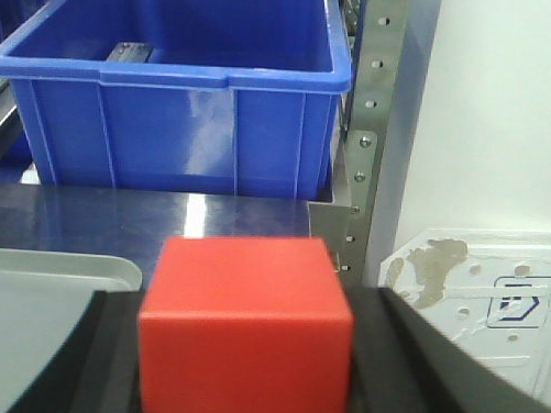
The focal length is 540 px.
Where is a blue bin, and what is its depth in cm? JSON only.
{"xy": [227, 111], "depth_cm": 53.5}
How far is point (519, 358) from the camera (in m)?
0.92
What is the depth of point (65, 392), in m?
0.08
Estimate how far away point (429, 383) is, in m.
0.08
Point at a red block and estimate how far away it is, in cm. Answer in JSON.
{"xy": [246, 322], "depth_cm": 8.1}
